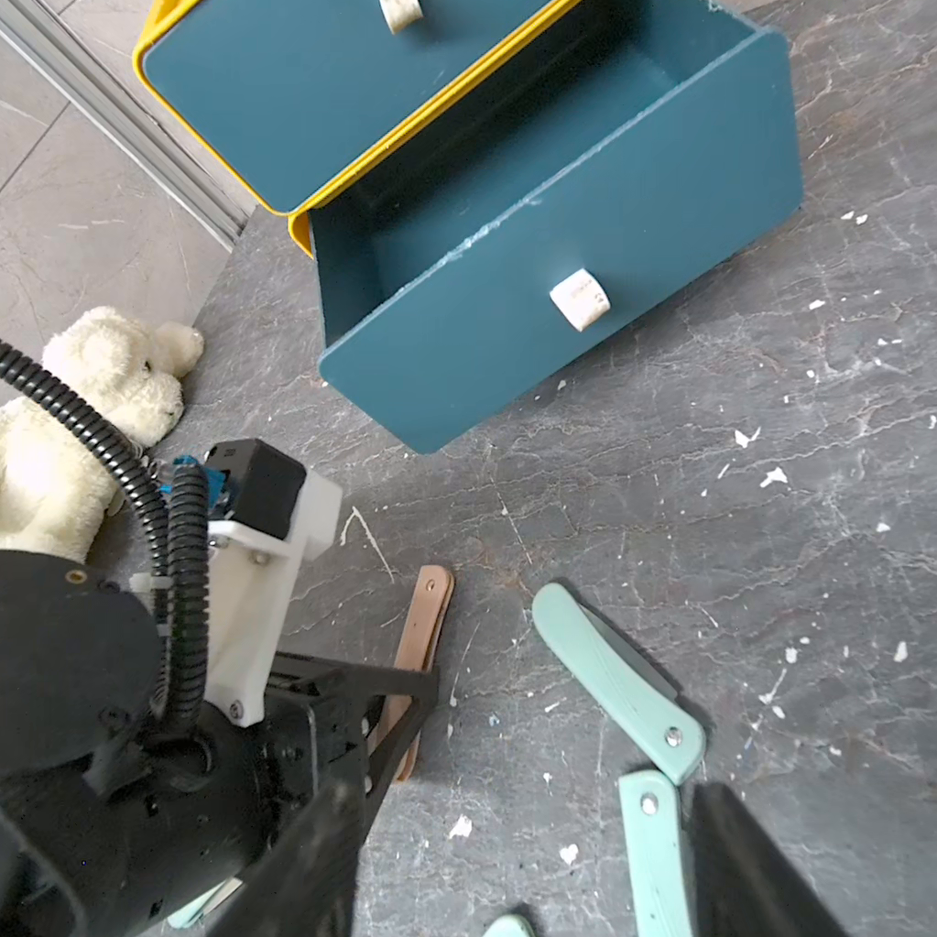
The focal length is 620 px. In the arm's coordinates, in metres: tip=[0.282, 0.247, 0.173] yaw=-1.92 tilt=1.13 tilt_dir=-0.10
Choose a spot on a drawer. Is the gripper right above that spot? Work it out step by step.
Drawer: pixel (615, 163)
Spot straight below the gripper: (755, 871)
Gap right in the image: about 0.014 m, after correcting for the viewing angle (in raw pixels, the point is left of the landing spot)
Gap up in the image: about 0.200 m
Image right, in the arm's axes = (cos(yaw), sin(yaw)) = (cos(-1.92), sin(-1.92)) = (-0.342, -0.940)
Image up, in the arm's axes = (-sin(yaw), cos(yaw)) = (0.940, -0.342)
Move = gap right * image right + gap up * image up = 0.014 * (-0.342, -0.940) + 0.200 * (0.940, -0.342) = (0.183, -0.082) m
New position = tip + move = (0.282, 0.247) + (0.183, -0.082) = (0.465, 0.165) m
Length of the move = sqrt(0.183^2 + (-0.082)^2) = 0.201 m
Lined up (within 0.02 m)? 0.201 >= 0.02, so no
